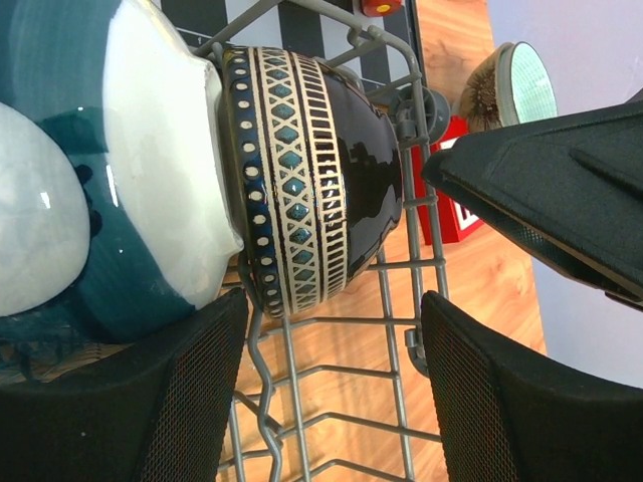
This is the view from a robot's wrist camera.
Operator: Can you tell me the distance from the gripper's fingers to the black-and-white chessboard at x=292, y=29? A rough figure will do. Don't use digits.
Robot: Eighteen centimetres
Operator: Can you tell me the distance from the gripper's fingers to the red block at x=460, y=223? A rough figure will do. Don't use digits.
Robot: Twenty-three centimetres
